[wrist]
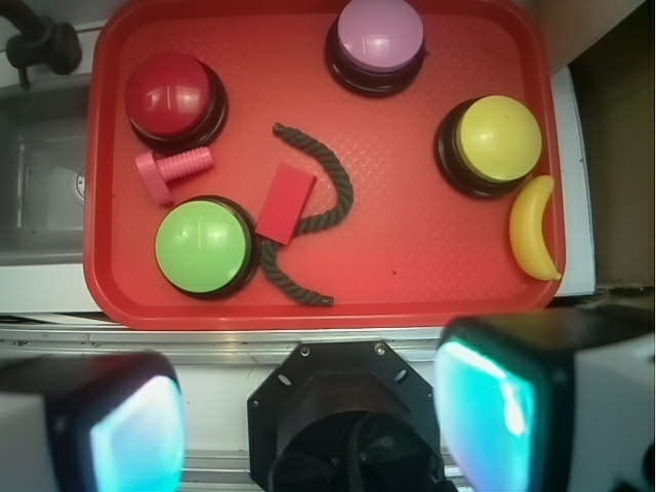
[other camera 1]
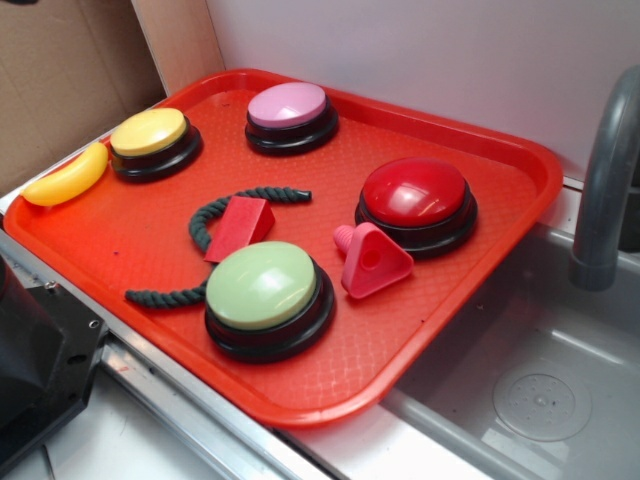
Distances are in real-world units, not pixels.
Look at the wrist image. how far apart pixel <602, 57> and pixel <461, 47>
13.9 cm

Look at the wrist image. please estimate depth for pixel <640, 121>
25.7 cm

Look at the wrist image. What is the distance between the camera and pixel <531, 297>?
27.8 cm

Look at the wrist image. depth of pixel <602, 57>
28.4 cm

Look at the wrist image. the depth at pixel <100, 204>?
27.7 cm

